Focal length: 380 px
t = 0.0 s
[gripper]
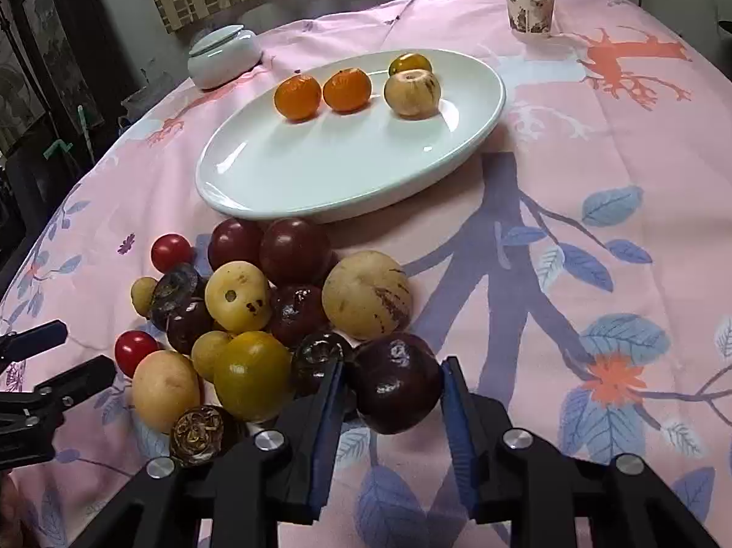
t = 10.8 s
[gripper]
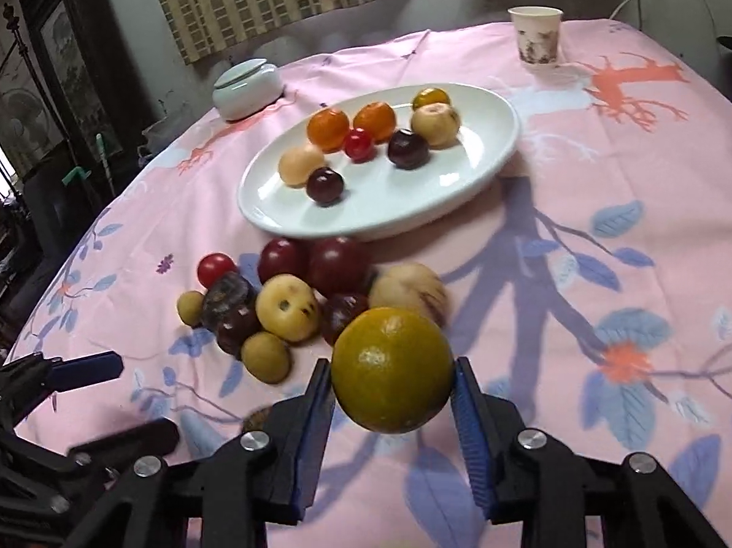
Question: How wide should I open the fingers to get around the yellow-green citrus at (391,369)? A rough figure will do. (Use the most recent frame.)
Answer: It's about 4 centimetres across.

